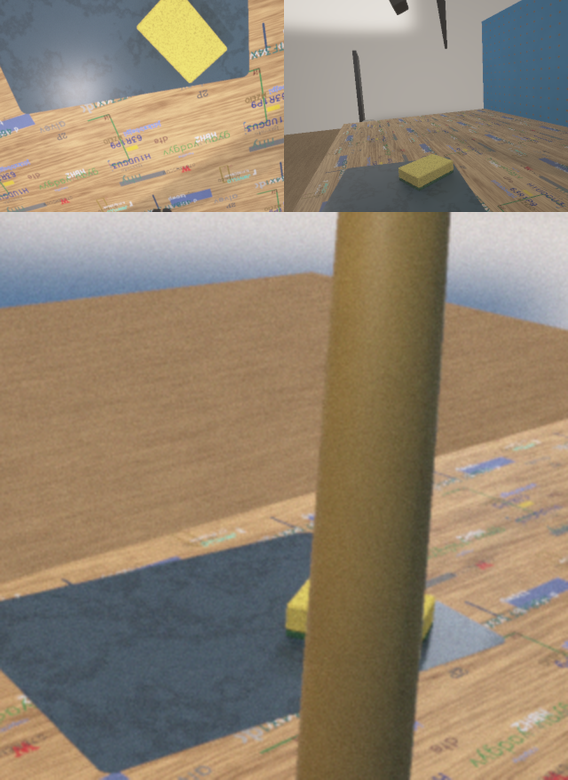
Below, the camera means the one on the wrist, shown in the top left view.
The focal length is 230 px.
[request] need the TCP aimed at the sponge, camera frame up or down? Reply in plain English.
[reply] That's a move up.
[request] Question for the scene: gripper goes 10 cm ahead in its facing direction — is the sponge still beyond it?
[reply] Yes.
[request] Which side would I find the sponge on relative to my fingers, left or right? Reply in plain English.
[reply] Right, no doubt.
